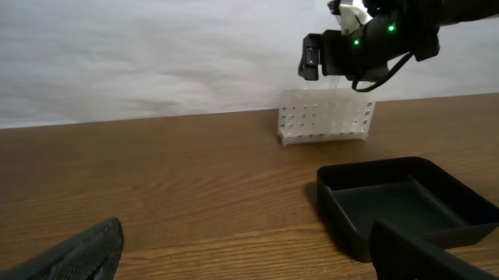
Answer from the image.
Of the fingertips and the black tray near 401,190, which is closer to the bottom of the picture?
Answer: the fingertips
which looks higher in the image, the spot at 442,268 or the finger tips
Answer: the finger tips
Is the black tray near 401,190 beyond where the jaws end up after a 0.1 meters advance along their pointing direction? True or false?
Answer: true
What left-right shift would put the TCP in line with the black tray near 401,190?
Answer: right by 229 millimeters
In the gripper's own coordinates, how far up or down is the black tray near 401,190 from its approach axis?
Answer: down by 161 millimeters
